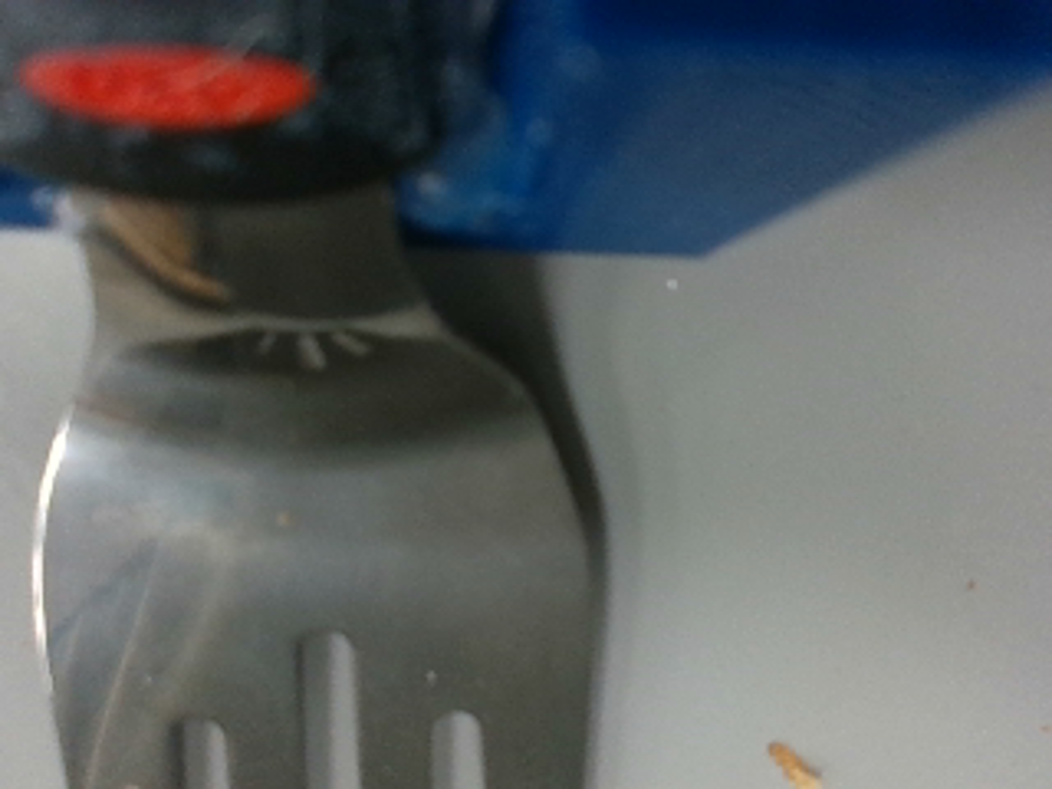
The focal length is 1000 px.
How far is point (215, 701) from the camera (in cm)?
8.1
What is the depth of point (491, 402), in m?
0.075
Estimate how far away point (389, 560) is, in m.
0.078
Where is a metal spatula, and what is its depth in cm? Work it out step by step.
Location: (313, 557)
Endpoints: (44, 489), (567, 489)
Size in pixels = 567 - 44 = 523 px
Actual size ≈ 3.8 cm
Depth = focal length × actual size / size in pixels = 1000 × 3.8 / 523 = 7.3 cm
